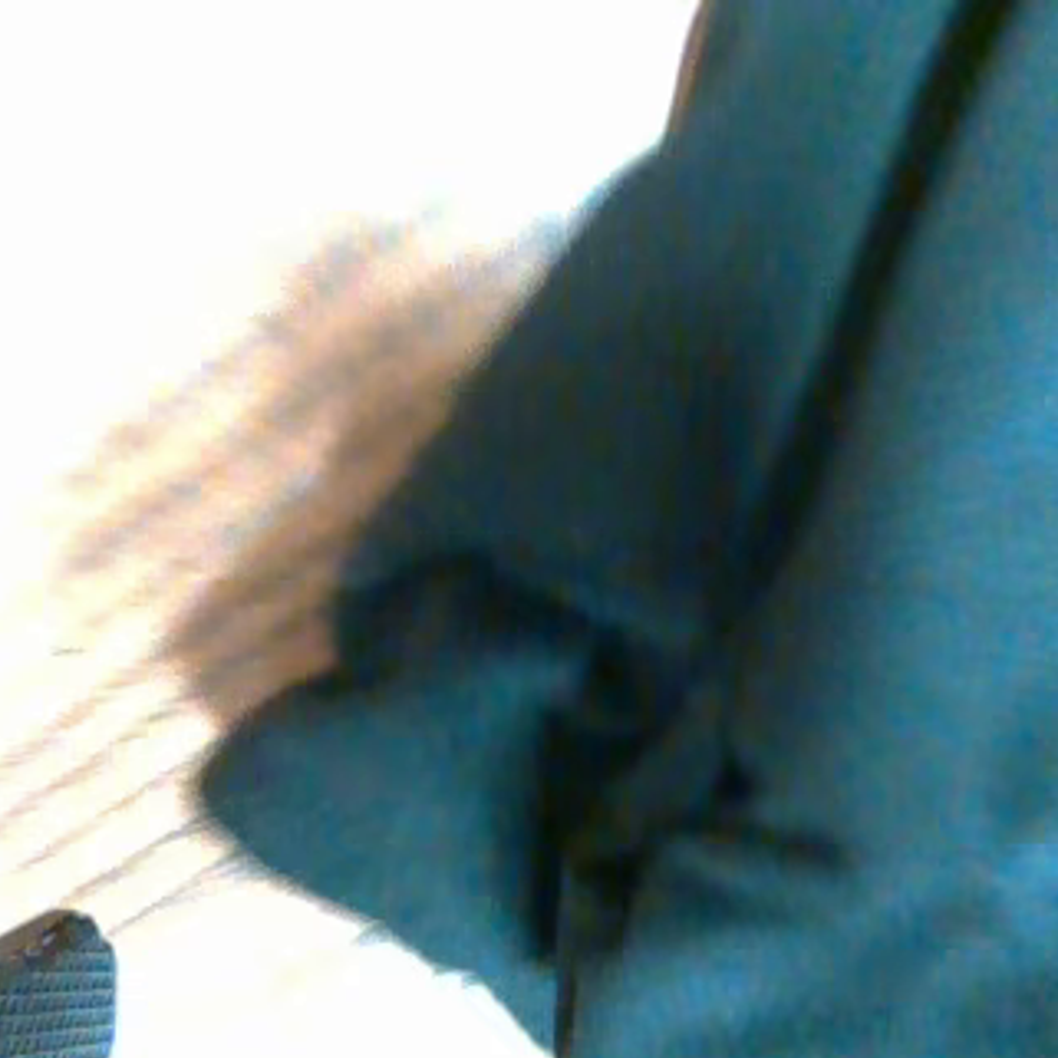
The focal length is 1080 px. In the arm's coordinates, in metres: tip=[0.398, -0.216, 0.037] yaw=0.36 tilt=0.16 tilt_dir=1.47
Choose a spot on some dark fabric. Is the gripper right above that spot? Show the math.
Dark fabric: pixel (1023, 611)
Going straight down, the gripper lands at: (598, 774)
Offset right in the picture ≈ 0.052 m
Offset up in the picture ≈ 0.019 m
Picture right, in the arm's axes = (cos(yaw), sin(yaw)) = (cos(0.36), sin(0.36)) = (0.936, 0.352)
Picture up, in the arm's axes = (-sin(yaw), cos(yaw)) = (-0.352, 0.936)
Move = offset right × picture right + offset up × picture up = 0.052 × (0.936, 0.352) + 0.019 × (-0.352, 0.936) = (0.042, 0.036) m
Goal = tip + move = (0.398, -0.216) + (0.042, 0.036) = (0.440, -0.180) m
Length of the move = √(0.042² + 0.036²) = 0.055 m
Lined up (within 0.02 m)? 0.055 ≥ 0.02, so no
